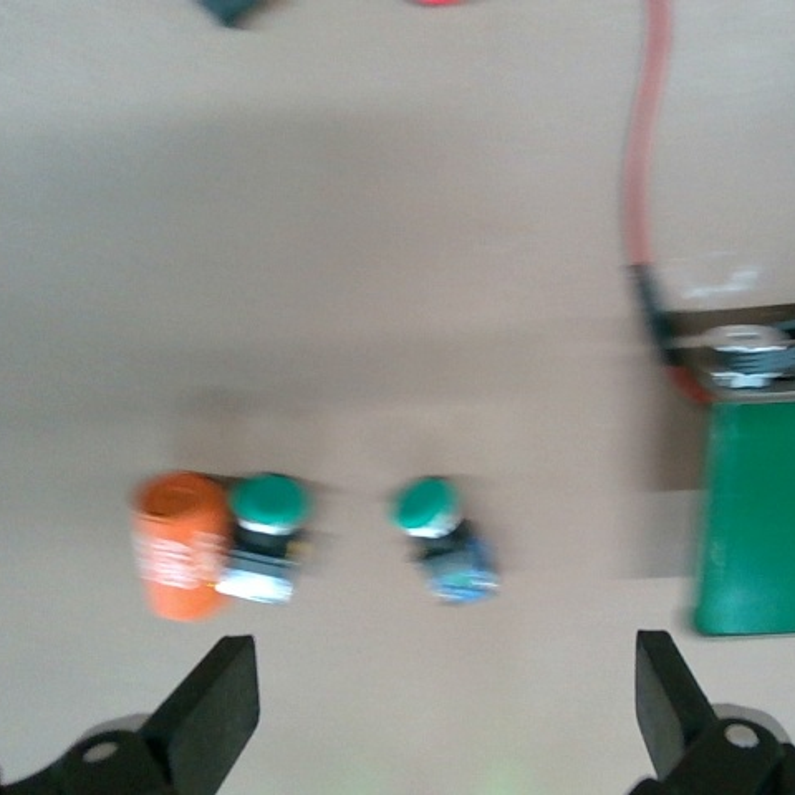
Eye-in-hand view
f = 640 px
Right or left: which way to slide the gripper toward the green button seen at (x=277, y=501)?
left
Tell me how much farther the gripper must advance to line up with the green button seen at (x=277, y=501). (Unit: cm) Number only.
20.6
